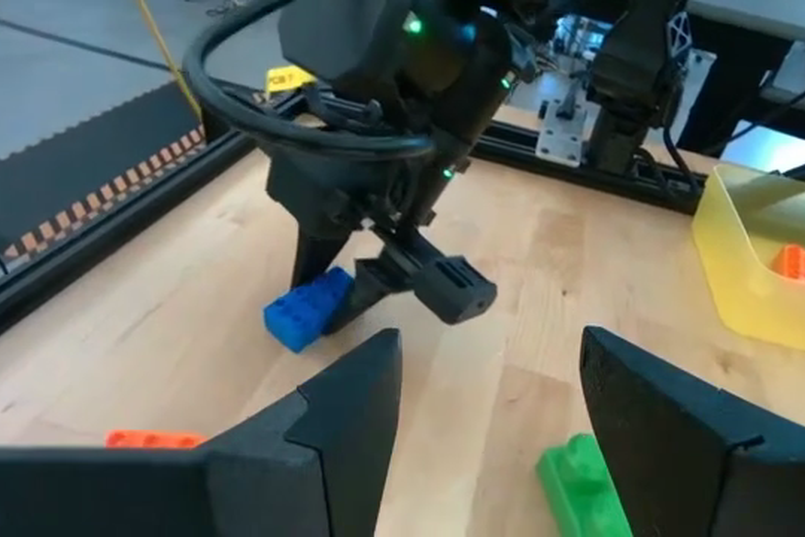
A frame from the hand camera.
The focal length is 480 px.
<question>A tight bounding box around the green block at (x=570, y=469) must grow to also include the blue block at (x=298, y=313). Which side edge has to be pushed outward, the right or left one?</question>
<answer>Left</answer>
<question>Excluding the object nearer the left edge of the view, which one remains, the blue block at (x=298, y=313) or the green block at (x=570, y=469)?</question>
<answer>The green block</answer>
